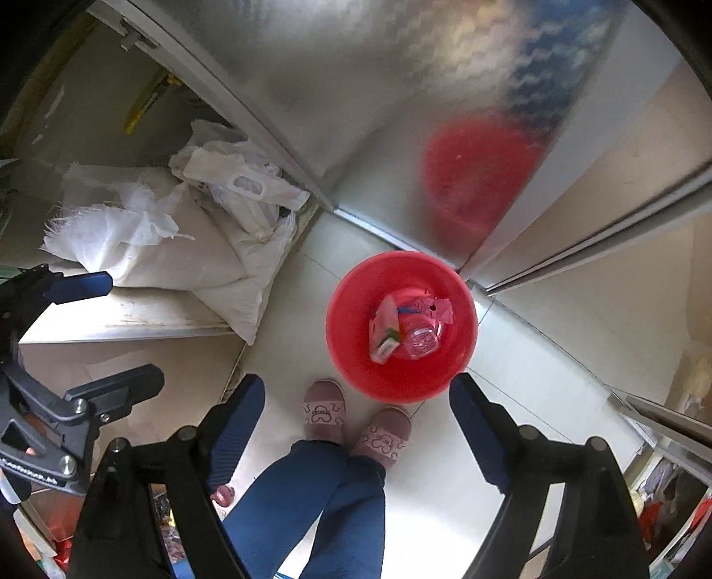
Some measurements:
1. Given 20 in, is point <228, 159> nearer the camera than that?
Yes.
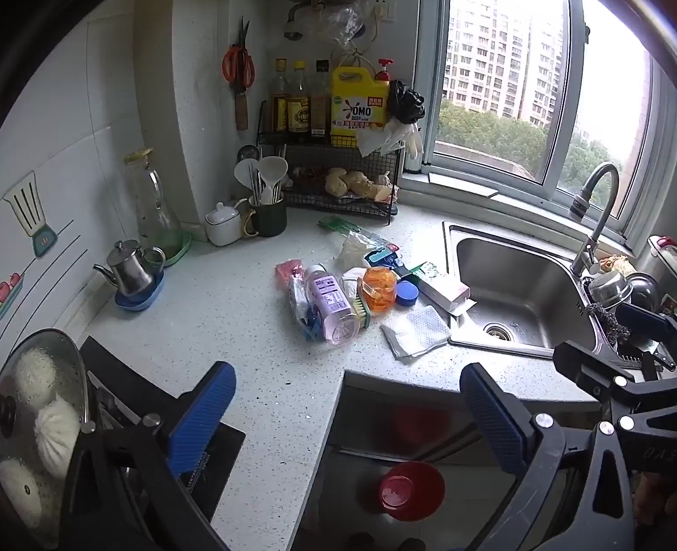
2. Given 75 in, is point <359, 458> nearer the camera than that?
Yes.
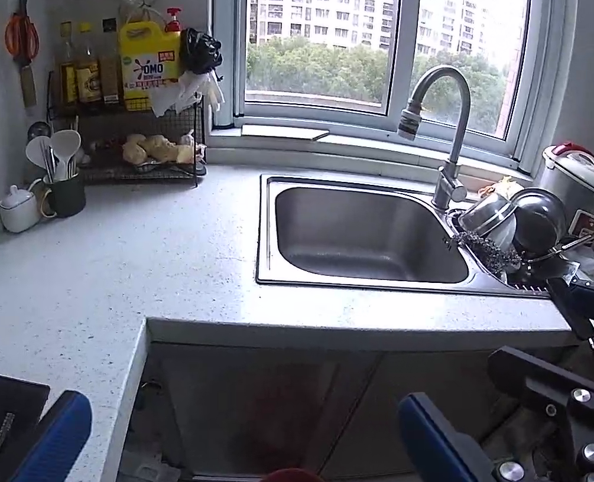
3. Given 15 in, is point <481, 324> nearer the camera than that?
No.
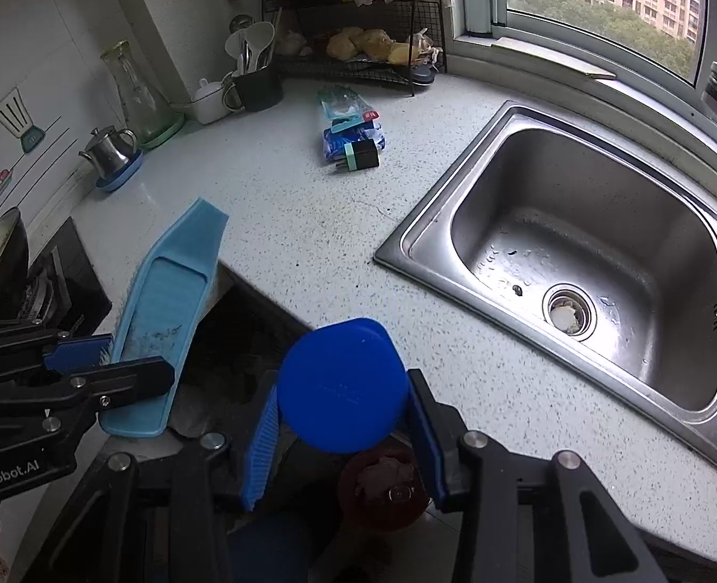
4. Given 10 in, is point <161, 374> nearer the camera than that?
Yes.
